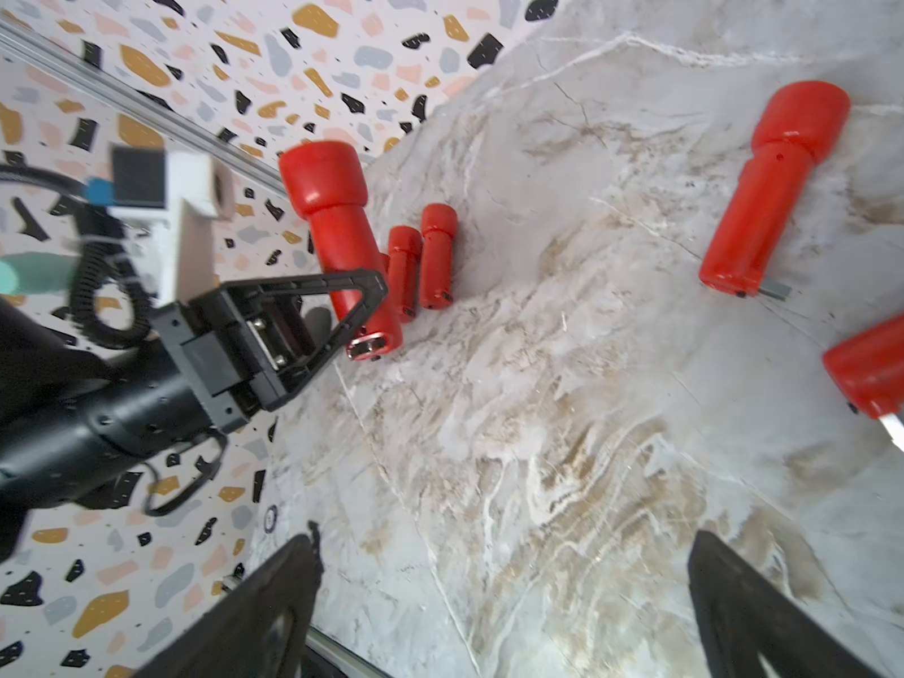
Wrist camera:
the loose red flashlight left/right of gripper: right
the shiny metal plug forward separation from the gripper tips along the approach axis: 14 centimetres
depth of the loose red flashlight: 23 centimetres
